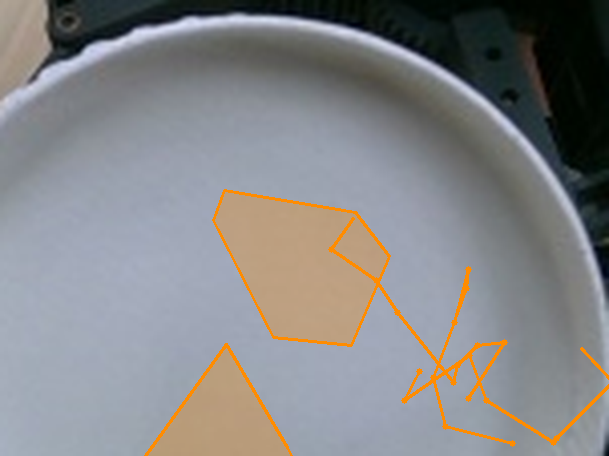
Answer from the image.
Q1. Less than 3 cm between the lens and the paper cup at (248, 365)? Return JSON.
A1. {"answer": false}

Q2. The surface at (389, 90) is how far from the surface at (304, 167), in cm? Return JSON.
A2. {"answer_cm": 0.9}

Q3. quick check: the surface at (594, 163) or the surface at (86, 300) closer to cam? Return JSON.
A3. {"answer": "surface at (86, 300)"}

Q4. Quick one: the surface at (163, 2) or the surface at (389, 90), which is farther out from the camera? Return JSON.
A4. {"answer": "surface at (163, 2)"}

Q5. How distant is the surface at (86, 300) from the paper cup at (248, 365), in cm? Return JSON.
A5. {"answer_cm": 1.5}

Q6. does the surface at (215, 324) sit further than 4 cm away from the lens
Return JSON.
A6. {"answer": true}

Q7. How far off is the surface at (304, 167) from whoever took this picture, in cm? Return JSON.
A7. {"answer_cm": 7.4}

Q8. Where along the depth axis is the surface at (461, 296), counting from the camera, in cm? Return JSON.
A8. {"answer_cm": 7.7}

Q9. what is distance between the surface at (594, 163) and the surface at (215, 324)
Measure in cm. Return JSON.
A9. {"answer_cm": 11.4}

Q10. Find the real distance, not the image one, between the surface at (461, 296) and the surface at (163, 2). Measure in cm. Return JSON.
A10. {"answer_cm": 12.3}

